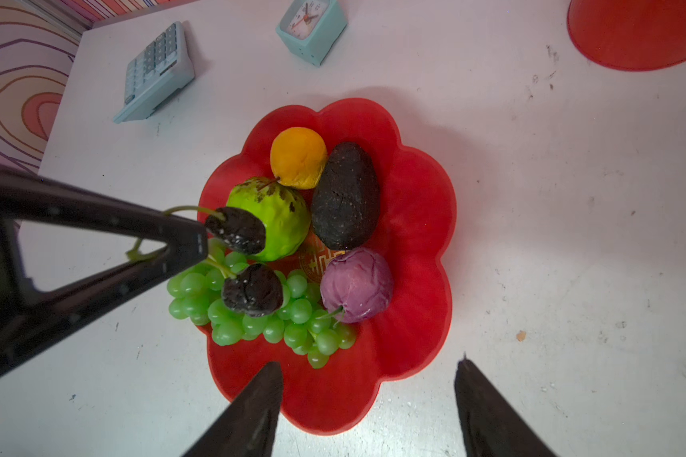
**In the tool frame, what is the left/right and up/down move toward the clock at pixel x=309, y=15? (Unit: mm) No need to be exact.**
63 mm left, 145 mm up

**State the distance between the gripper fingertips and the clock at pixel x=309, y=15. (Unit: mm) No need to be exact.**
338 mm

